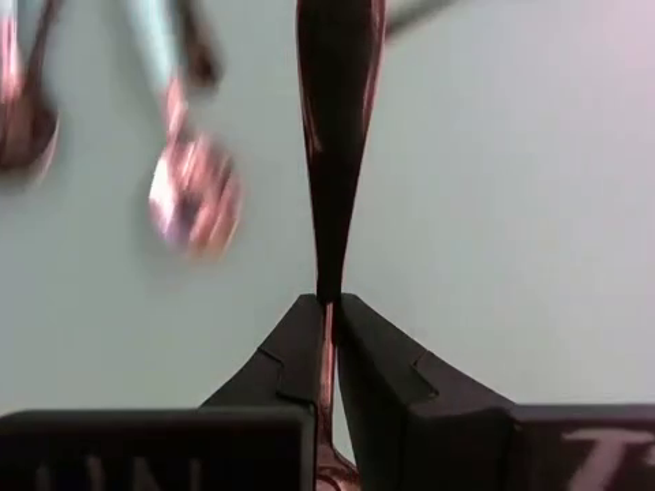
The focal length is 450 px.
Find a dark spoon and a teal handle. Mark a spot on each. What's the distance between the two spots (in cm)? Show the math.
Dark spoon: at (7, 138), depth: about 19.0 cm
Teal handle: at (153, 40), depth: about 22.0 cm
Offset across the image: about 7.7 cm
Depth offset = 22.0 - 19.0 = 3.0 cm
Total distance = sqrt(offset across the image^2 + depth offset^2) = sqrt(7.7^2 + 3.0^2) = 8.3 cm
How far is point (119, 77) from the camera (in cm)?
21.8
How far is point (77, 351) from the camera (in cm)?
20.2
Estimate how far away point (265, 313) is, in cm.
20.7
